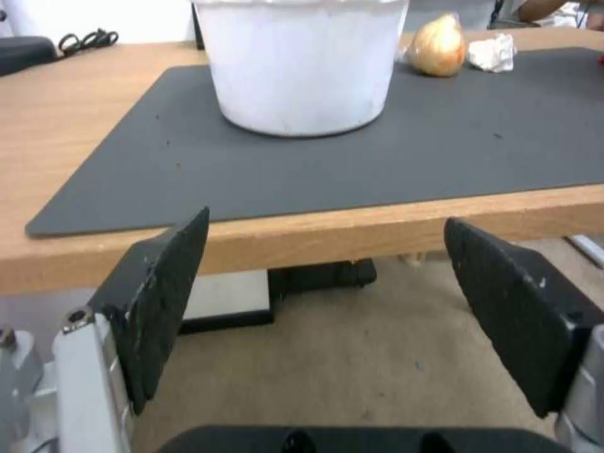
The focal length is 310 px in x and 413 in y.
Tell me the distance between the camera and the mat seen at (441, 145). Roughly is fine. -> 0.28 meters
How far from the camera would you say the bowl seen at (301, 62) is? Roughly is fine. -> 0.25 meters
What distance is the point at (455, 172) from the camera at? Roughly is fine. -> 0.24 meters
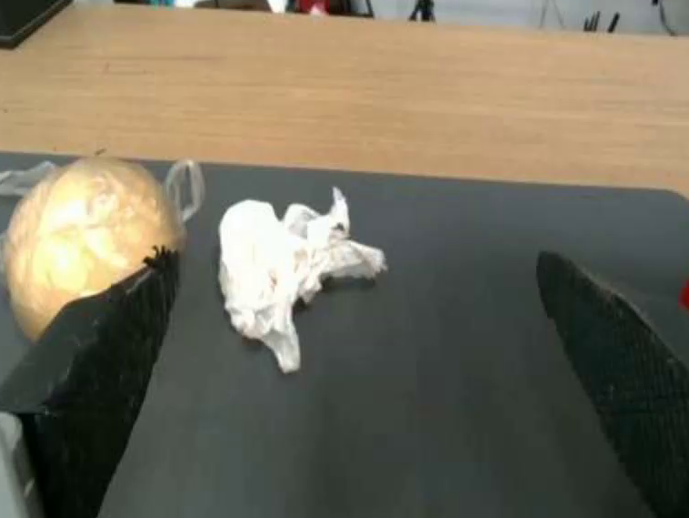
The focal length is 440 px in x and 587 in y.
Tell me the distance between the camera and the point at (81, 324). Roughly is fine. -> 0.09 meters
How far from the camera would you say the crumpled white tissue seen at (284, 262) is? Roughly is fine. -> 0.22 meters
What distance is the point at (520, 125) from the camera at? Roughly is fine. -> 0.38 meters
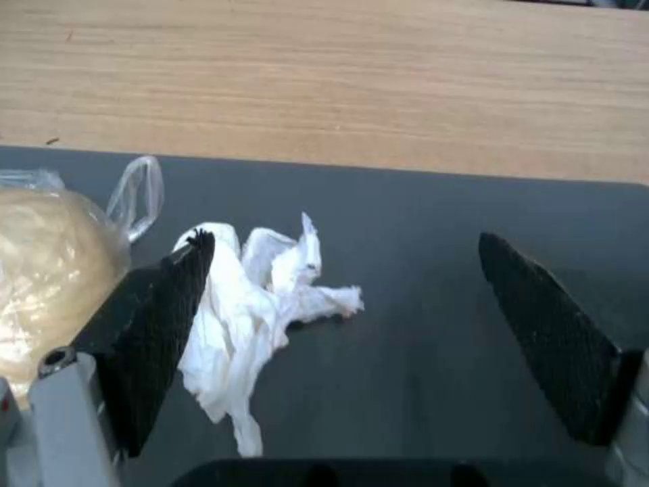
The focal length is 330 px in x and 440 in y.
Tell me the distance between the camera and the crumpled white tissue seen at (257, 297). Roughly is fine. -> 0.13 meters
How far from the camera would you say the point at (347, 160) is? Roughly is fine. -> 0.23 meters
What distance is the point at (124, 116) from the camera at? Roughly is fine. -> 0.24 meters
